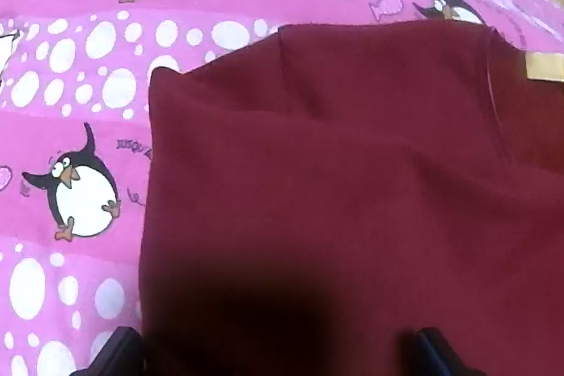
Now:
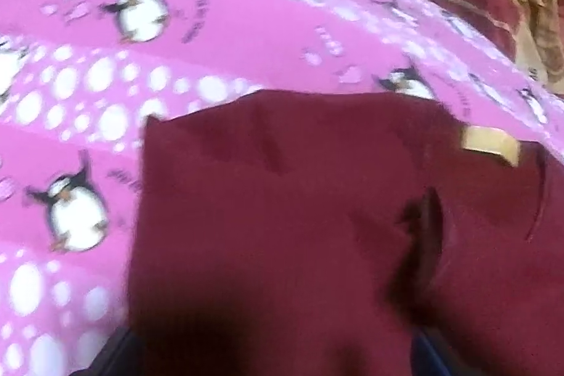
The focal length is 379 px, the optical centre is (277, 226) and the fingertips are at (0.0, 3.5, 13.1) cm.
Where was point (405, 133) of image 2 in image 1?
[461, 64]
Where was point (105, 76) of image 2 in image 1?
[105, 41]
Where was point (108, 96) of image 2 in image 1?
[111, 61]
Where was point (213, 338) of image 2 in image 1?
[242, 323]
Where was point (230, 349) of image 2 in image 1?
[263, 336]
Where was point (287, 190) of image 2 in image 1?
[327, 138]
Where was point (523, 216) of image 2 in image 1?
out of view
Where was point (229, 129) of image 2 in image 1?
[252, 72]
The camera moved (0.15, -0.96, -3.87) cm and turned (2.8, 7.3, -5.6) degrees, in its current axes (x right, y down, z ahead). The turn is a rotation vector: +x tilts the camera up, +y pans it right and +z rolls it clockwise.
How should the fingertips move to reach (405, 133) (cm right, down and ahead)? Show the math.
In image 1: (461, 64)
Lens distortion: too large to triangulate
Estimated depth ≈ 22.1 cm
Right of the camera ≈ 8.0 cm
Down from the camera ≈ -5.8 cm
Offset = (right, down, depth) − fingertips = (8.0, -5.8, 22.1) − (0.0, 3.5, 13.1) = (8.0, -9.3, 9.0) cm
Between the fingers? no
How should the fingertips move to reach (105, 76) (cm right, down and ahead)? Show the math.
In image 1: (105, 41)
Lens distortion: too large to triangulate
Estimated depth ≈ 20.6 cm
Right of the camera ≈ -10.8 cm
Down from the camera ≈ -9.4 cm
Offset = (right, down, depth) − fingertips = (-10.8, -9.4, 20.6) − (0.0, 3.5, 13.1) = (-10.8, -12.9, 7.5) cm
Between the fingers? no
